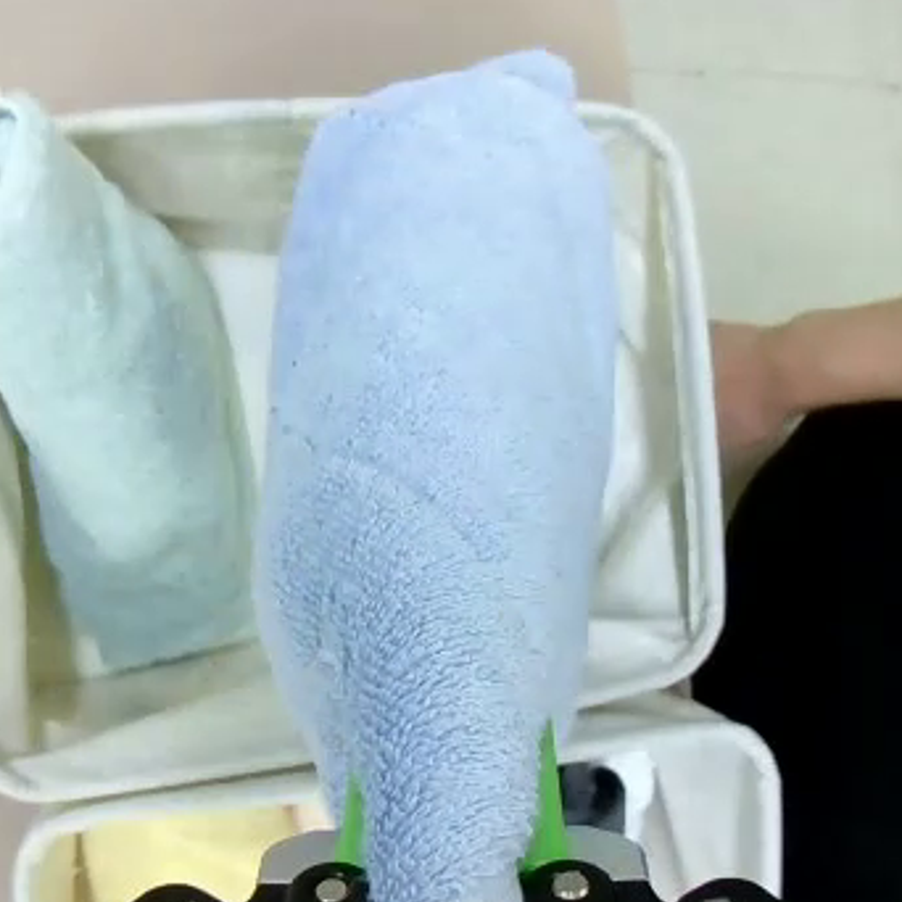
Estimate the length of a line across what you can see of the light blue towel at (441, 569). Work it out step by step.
True span ~ 5.6 cm
Edge pixels: (259, 556), (588, 580)
Span in pixels = sqrt((588 - 259)**2 + (580 - 556)**2) = 330 px
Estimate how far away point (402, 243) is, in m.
0.17
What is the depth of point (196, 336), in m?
0.33
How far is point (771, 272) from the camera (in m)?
1.46
